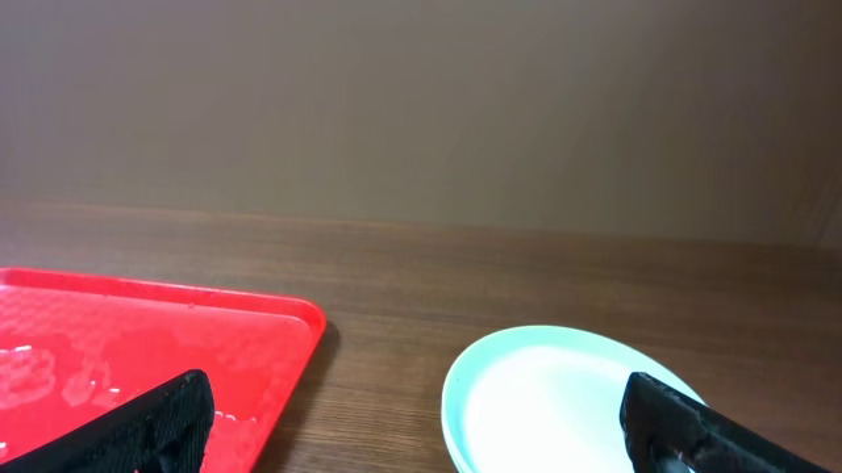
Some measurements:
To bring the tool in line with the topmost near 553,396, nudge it right.
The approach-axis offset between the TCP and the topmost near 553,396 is 17.4 centimeters.
